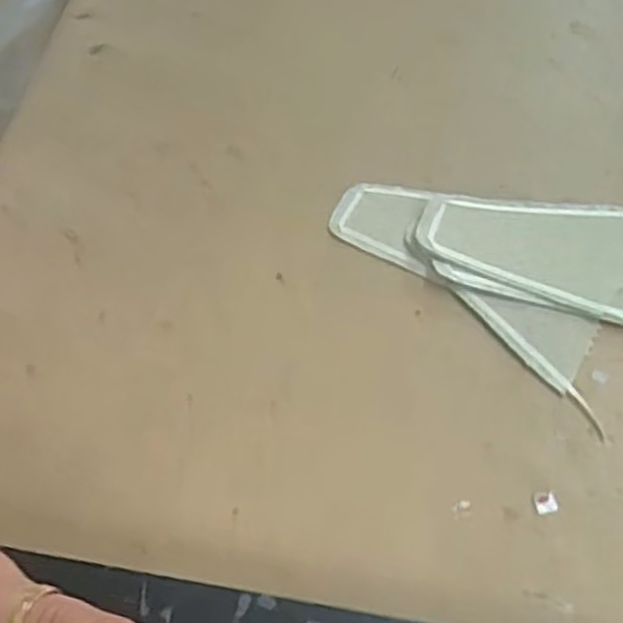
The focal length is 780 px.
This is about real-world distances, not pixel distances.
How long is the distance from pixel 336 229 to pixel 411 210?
0.034 m

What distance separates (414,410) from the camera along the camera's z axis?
29.0 centimetres

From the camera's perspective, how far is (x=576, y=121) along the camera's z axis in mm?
348

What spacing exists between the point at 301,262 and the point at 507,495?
12.5 centimetres

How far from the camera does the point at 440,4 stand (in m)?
0.402

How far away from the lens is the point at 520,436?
278mm

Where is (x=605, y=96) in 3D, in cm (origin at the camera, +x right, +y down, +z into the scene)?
(13.6, -10.0, 35.6)

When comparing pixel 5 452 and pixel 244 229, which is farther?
pixel 244 229

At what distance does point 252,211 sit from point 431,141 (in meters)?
0.086

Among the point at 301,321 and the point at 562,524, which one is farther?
the point at 301,321

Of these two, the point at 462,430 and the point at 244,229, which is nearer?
the point at 462,430

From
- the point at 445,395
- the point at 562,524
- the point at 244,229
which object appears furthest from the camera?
the point at 244,229

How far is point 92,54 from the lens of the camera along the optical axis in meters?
0.400

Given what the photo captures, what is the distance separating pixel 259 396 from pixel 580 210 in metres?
0.154

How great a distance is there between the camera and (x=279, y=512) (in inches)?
10.62

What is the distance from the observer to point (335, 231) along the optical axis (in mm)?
331

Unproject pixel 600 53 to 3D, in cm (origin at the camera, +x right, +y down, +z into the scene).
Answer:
(14.1, -12.6, 37.5)

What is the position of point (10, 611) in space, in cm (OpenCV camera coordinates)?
(-7.2, 7.2, 19.0)

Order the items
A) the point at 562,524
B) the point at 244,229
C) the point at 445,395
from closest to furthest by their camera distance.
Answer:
the point at 562,524
the point at 445,395
the point at 244,229

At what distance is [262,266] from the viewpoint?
1.071 ft

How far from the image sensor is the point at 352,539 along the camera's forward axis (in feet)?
0.861

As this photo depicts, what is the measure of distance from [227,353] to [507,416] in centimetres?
10.9

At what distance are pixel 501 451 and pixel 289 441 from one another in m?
0.076
